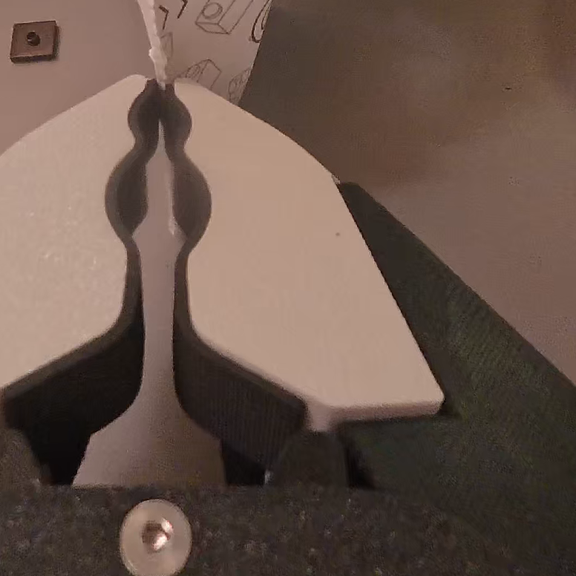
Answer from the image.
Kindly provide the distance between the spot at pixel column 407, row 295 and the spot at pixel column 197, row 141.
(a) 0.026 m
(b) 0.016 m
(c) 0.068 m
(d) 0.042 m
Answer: (d) 0.042 m
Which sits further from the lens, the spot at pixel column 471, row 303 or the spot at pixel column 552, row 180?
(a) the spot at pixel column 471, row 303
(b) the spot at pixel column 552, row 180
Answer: (b) the spot at pixel column 552, row 180
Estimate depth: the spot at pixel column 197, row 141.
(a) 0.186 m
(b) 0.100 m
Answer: (b) 0.100 m
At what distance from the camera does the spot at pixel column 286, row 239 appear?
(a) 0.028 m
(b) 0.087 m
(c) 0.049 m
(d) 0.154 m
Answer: (b) 0.087 m
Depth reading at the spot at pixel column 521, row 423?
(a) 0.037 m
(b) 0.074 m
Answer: (b) 0.074 m
